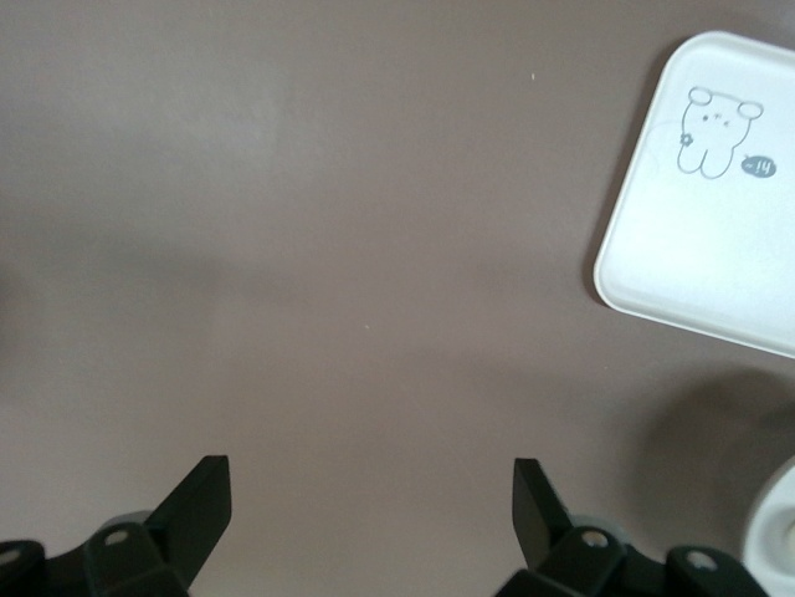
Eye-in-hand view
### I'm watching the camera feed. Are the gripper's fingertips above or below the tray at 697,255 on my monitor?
below

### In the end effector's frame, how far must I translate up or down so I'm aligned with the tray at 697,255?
82 mm up

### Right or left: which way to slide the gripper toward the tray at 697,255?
right

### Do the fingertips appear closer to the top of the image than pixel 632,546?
yes

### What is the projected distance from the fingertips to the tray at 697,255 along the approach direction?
240 mm

